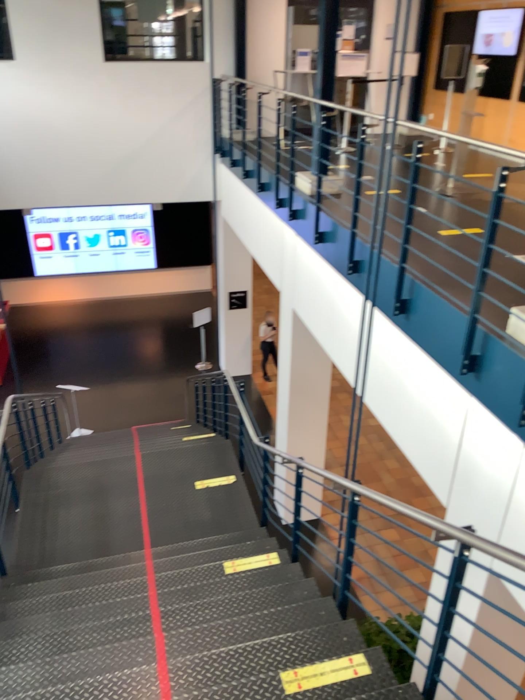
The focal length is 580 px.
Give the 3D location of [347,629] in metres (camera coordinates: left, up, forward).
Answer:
(-0.44, -1.46, 2.93)

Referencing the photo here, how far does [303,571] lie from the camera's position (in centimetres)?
388

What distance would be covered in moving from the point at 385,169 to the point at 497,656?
137 inches

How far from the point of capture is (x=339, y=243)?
196 inches

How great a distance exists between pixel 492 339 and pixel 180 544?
113 inches

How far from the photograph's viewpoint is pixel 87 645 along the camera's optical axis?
318cm

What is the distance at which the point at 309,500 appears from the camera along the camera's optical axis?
3.81 m

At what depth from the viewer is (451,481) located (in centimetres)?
374

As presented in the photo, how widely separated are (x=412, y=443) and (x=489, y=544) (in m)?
0.99

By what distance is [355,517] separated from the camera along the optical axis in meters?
3.01

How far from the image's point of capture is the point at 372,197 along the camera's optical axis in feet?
14.2

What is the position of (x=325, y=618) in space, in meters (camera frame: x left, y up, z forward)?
(-0.35, -1.50, 3.14)

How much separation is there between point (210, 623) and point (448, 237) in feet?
8.47

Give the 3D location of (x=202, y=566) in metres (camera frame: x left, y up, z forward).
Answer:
(0.42, -1.59, 4.11)

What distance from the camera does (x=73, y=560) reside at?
180 inches

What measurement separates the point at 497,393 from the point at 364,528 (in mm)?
1128

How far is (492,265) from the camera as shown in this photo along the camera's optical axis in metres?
3.04

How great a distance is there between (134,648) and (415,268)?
2.83 m
